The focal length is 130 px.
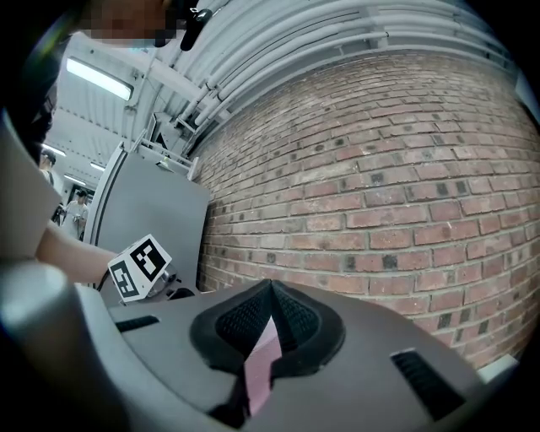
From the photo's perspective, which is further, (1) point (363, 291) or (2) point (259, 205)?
(2) point (259, 205)

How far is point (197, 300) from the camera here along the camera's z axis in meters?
0.066

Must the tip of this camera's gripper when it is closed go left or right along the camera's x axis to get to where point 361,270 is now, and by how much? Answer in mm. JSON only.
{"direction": "right", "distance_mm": 242}

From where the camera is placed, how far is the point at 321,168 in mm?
422

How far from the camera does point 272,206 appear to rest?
0.506 m

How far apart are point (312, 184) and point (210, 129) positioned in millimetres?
1886

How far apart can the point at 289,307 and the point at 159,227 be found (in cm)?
65.4

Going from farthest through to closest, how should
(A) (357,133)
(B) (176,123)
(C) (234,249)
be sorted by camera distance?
1. (B) (176,123)
2. (C) (234,249)
3. (A) (357,133)

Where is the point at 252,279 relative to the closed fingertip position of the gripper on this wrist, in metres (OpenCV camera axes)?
(-0.067, 0.196, 0.359)

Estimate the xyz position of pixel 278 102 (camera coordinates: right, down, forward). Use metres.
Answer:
(0.052, -0.807, 0.726)

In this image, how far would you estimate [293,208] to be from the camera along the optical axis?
44.6cm

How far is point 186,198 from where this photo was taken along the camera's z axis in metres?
0.592

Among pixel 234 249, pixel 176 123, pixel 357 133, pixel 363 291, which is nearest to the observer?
pixel 363 291

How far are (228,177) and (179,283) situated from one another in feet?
2.312

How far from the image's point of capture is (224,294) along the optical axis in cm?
7.8

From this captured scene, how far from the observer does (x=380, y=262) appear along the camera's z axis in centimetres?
25.5

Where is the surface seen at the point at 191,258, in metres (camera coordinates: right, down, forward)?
(-0.419, 0.224, 0.588)

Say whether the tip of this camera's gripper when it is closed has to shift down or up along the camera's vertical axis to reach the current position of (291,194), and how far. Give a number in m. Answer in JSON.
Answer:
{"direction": "up", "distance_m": 0.134}

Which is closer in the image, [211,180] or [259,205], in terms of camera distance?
[259,205]

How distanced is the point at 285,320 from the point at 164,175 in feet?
2.375

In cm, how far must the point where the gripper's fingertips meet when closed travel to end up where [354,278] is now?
30.7

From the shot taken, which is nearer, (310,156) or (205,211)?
(310,156)

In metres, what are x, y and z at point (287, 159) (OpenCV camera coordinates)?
(0.069, -0.250, 0.526)

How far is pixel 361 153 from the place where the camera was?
34.6 cm

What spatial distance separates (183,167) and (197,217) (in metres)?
0.808

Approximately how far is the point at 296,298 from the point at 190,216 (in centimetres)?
69.2

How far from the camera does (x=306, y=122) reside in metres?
0.518
